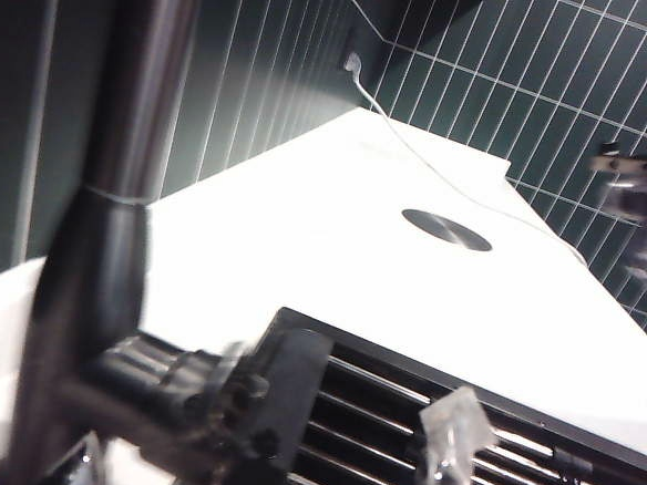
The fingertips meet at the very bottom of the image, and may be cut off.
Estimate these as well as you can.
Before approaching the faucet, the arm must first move 5.0 cm to the left and 1.3 cm up.
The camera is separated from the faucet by 16.3 cm.
